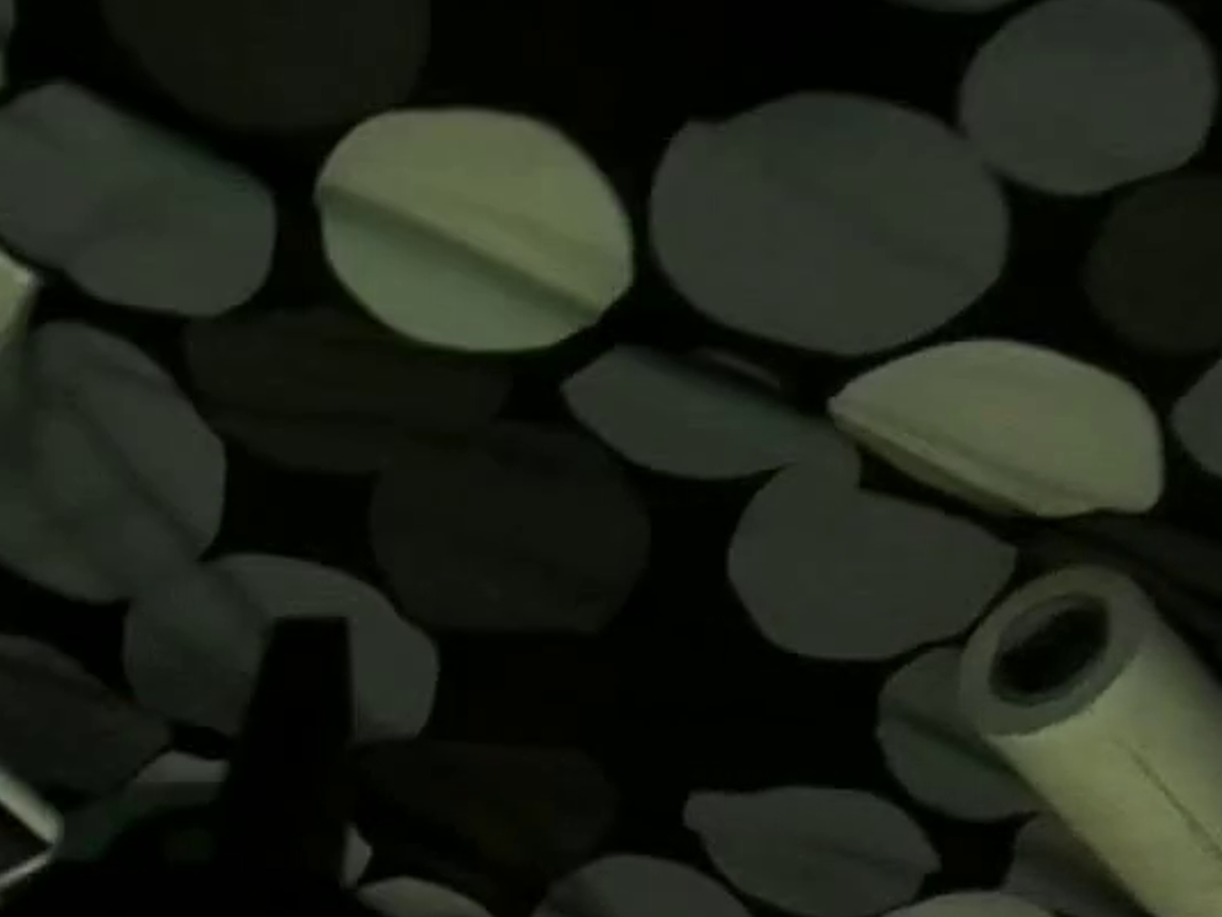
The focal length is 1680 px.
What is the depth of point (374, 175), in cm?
43.8
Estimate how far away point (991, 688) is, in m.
0.500
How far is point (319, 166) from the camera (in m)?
0.440
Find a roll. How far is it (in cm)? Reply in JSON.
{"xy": [1094, 698], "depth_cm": 47.2}
